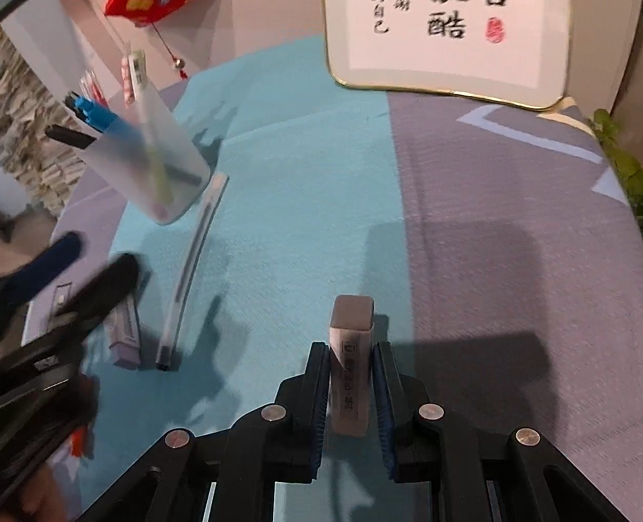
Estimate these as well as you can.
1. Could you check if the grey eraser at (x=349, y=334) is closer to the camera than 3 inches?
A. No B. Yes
A.
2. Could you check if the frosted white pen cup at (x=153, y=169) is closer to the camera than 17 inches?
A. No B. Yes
B.
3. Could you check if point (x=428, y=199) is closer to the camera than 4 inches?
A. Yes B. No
B.
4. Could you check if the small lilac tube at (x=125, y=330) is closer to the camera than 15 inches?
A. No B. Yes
B.
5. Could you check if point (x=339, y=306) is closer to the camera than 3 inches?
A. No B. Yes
A.
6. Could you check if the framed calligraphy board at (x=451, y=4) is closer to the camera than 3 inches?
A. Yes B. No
B.
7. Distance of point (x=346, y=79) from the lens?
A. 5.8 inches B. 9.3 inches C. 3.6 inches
B.
